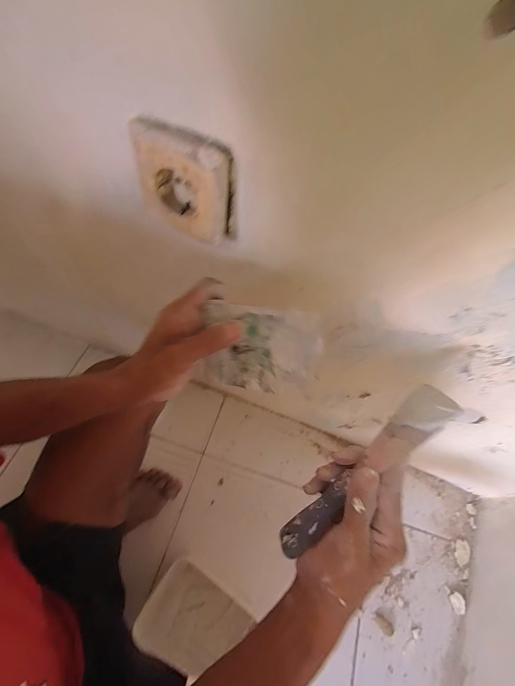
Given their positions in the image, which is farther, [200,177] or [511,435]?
[511,435]

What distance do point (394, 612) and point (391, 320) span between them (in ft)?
2.072

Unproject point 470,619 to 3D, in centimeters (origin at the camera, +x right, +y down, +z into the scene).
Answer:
(41.9, 54.4, 56.4)

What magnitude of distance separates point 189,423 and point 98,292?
1.246 feet

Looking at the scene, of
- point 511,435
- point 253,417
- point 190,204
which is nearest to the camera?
point 190,204

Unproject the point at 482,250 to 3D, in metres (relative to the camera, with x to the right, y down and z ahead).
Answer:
(0.161, -0.066, 0.205)

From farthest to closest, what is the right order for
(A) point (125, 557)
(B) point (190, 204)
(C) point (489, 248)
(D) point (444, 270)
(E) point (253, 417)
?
(E) point (253, 417) → (A) point (125, 557) → (B) point (190, 204) → (D) point (444, 270) → (C) point (489, 248)

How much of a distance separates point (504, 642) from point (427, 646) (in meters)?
0.130

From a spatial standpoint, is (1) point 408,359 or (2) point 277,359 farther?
(1) point 408,359

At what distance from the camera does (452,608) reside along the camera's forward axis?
0.575 meters

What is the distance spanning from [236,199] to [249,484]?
61.2 centimetres

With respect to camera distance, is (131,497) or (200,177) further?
(131,497)

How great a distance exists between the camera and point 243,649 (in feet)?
0.857

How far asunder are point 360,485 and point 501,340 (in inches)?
7.50

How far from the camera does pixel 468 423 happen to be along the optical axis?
1.368 ft

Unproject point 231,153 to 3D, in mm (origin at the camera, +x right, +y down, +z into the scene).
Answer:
(-19, -137, 207)

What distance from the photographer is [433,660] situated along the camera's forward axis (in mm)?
539

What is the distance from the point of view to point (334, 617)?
0.218m

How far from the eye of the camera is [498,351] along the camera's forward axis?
0.925 feet

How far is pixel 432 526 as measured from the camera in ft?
2.123

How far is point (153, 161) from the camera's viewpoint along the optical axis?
222 millimetres

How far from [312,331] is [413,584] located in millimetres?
676

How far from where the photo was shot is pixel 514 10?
0.383 ft
